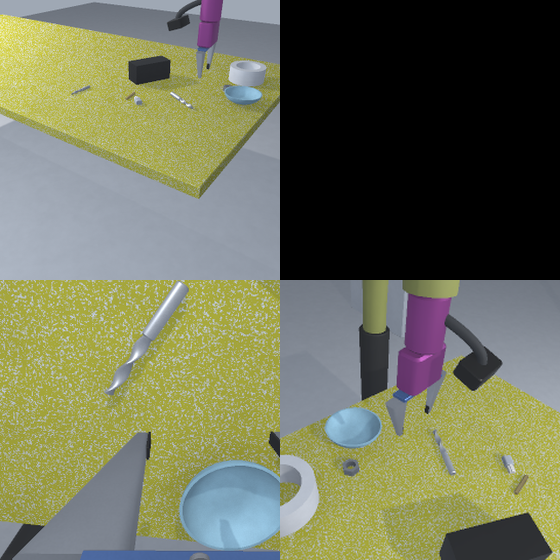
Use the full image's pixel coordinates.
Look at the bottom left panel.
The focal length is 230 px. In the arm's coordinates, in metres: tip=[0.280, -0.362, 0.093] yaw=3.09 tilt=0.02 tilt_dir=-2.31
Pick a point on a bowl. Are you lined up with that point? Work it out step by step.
Bowl: pixel (234, 506)
Where the gripper would land: (193, 392)
Offset right in the picture ≈ 0.047 m
Offset up in the picture ≈ -0.126 m
Picture right, in the arm's axes = (cos(yaw), sin(yaw)) = (cos(3.09), sin(3.09)) = (-0.999, 0.052)
Picture up, in the arm's axes = (-sin(yaw), cos(yaw)) = (-0.052, -0.999)
Move = offset right × picture right + offset up × picture up = 0.047 × (-0.999, 0.052) + (-0.126) × (-0.052, -0.999) = (-0.040, 0.128) m
Goal = tip + move = (0.280, -0.362) + (-0.040, 0.128) = (0.240, -0.234) m
Distance to move = √((-0.040)² + 0.128²) = 0.134 m
Lined up (within 0.02 m)? 0.134 ≥ 0.02, so no
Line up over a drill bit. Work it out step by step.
Drill bit: pixel (150, 333)
Where the gripper would land: (193, 392)
Offset right in the picture ≈ -0.037 m
Offset up in the picture ≈ 0.054 m
Picture right, in the arm's axes = (cos(yaw), sin(yaw)) = (cos(3.09), sin(3.09)) = (-0.999, 0.052)
Picture up, in the arm's axes = (-sin(yaw), cos(yaw)) = (-0.052, -0.999)
Move = offset right × picture right + offset up × picture up = -0.037 × (-0.999, 0.052) + 0.054 × (-0.052, -0.999) = (0.034, -0.056) m
Goal = tip + move = (0.280, -0.362) + (0.034, -0.056) = (0.314, -0.418) m
Distance to move = √(0.034² + (-0.056)²) = 0.066 m
Lined up before the move (within 0.02 m)? 0.066 ≥ 0.02, so no
